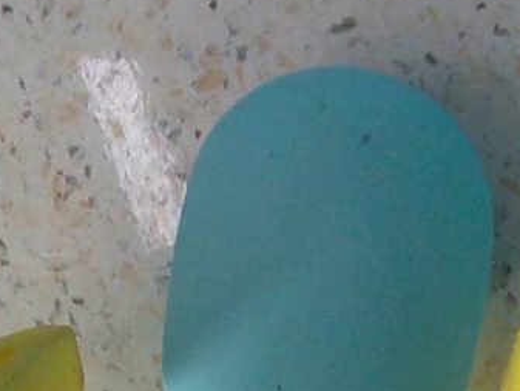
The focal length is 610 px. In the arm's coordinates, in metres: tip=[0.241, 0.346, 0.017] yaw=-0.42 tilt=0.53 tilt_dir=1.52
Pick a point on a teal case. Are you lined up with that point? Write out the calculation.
Teal case: at (332, 265)
Where the gripper would land: (296, 356)
Gap right in the image ~ 0.008 m
Gap up in the image ~ 0.017 m
Image right, in the arm's axes = (cos(yaw), sin(yaw)) = (cos(-0.42), sin(-0.42)) = (0.913, -0.408)
Image up, in the arm's axes = (-sin(yaw), cos(yaw)) = (0.408, 0.913)
Move = gap right * image right + gap up * image up = 0.008 * (0.913, -0.408) + 0.017 * (0.408, 0.913) = (0.014, 0.012) m
New position = tip + move = (0.241, 0.346) + (0.014, 0.012) = (0.255, 0.358) m
Length of the move = sqrt(0.014**2 + 0.012**2) = 0.018 m
Lined up (within 0.02 m)? 0.018 < 0.02, so yes
